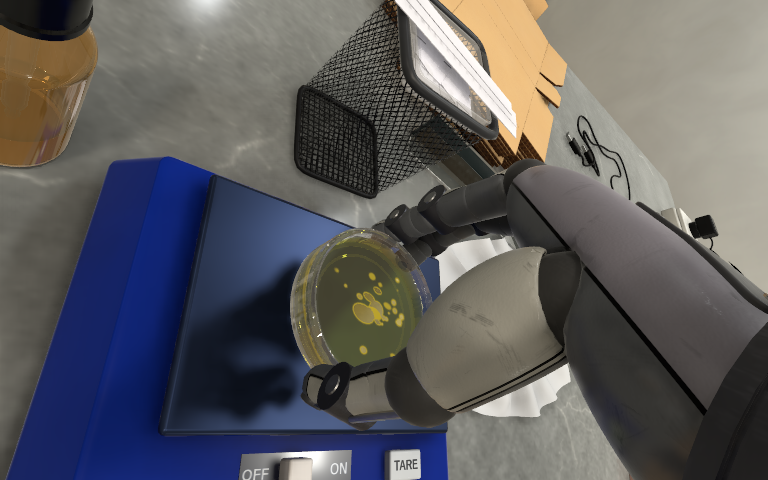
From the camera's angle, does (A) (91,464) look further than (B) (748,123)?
No

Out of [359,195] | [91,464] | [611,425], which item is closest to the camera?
[611,425]

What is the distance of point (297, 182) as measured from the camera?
234 millimetres

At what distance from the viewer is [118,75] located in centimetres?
18.3

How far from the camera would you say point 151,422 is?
0.118 metres

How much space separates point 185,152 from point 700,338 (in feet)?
0.659

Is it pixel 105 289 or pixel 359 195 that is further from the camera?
pixel 359 195

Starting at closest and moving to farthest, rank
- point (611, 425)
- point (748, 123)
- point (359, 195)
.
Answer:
point (611, 425) < point (359, 195) < point (748, 123)

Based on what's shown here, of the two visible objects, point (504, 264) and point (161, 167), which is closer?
point (504, 264)

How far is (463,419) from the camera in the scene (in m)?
0.269

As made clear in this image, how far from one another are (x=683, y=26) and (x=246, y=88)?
2.558 meters

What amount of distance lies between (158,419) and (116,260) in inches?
1.99

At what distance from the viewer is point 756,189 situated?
5.382ft

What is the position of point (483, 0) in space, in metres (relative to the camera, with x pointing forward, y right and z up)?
(0.422, 0.101, 0.243)

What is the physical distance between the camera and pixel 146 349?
0.122 meters

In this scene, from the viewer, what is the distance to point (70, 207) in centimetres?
15.6

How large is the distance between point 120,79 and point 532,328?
0.654 feet

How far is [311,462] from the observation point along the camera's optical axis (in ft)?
0.454

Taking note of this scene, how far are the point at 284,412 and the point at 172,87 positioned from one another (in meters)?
0.160

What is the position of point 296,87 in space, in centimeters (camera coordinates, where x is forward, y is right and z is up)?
(25.6, -5.4, 9.4)

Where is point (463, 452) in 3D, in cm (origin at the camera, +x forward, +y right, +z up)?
(26.0, 5.0, -13.3)

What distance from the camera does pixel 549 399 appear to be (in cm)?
33.7
